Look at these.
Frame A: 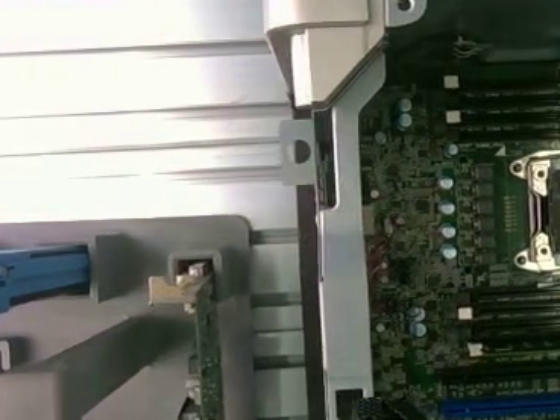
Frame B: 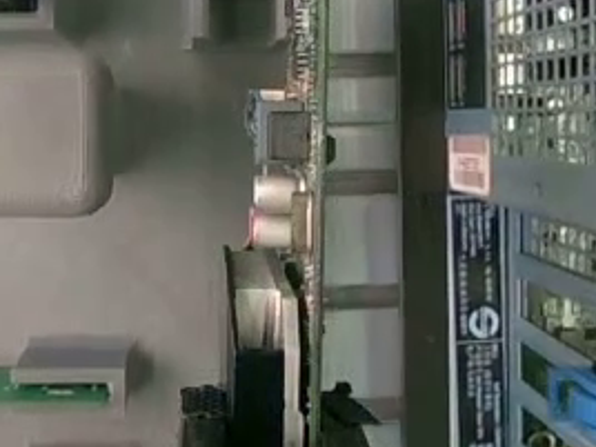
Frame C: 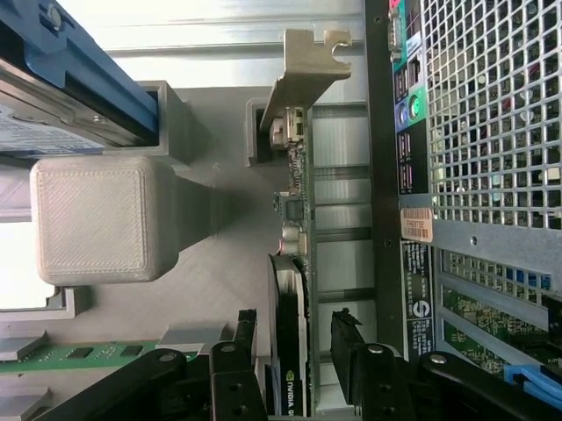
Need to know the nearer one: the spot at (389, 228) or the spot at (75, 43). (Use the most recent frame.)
Comparing the spot at (389, 228) and the spot at (75, 43), the smaller distance from the camera belongs to the spot at (75, 43).
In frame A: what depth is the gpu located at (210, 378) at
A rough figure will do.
The gpu located at (210, 378) has a depth from the camera of 32 cm.
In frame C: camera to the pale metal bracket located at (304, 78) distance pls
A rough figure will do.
Measured from the camera, the pale metal bracket located at (304, 78) is 10 cm away.
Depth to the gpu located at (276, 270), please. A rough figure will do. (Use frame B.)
The gpu located at (276, 270) has a depth from the camera of 15 cm.
